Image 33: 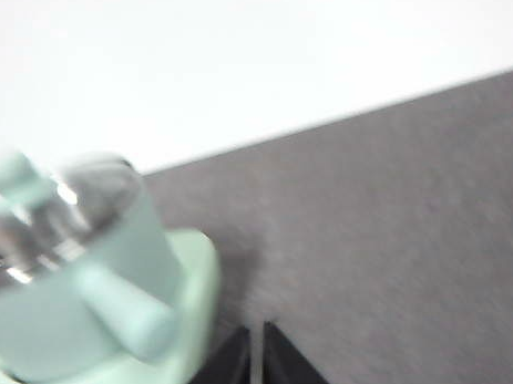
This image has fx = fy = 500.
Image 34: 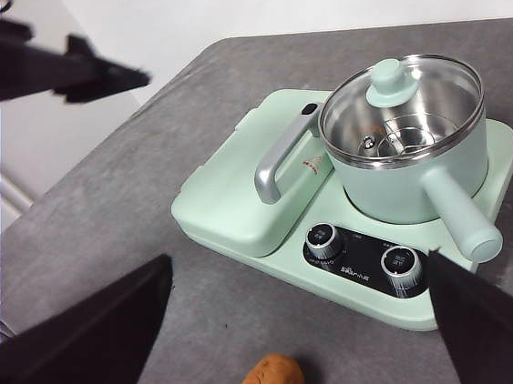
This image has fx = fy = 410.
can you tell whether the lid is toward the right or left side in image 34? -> right
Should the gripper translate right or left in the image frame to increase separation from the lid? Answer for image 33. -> right
